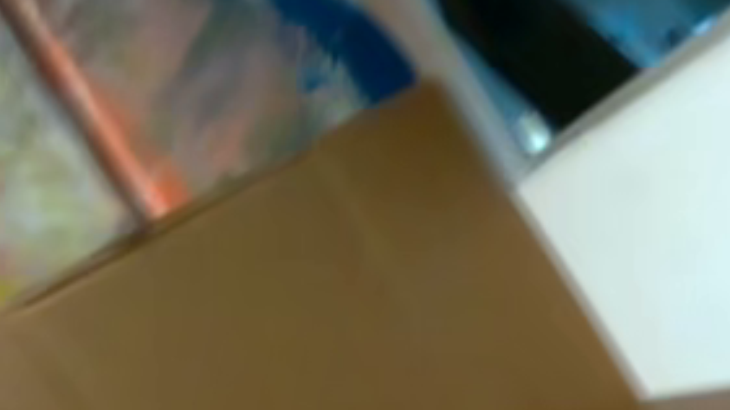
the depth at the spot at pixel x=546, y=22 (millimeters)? Roughly 1037 mm from the viewpoint.
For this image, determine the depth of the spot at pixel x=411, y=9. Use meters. Roughly 1.182 m from the viewpoint.
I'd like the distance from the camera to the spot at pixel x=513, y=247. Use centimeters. About 110.0 cm from the camera.
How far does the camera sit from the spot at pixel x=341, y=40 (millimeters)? Maybe 1142 mm.
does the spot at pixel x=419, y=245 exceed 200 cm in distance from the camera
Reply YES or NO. NO.
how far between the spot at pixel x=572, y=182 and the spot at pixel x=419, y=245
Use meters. It's about 0.205 m.
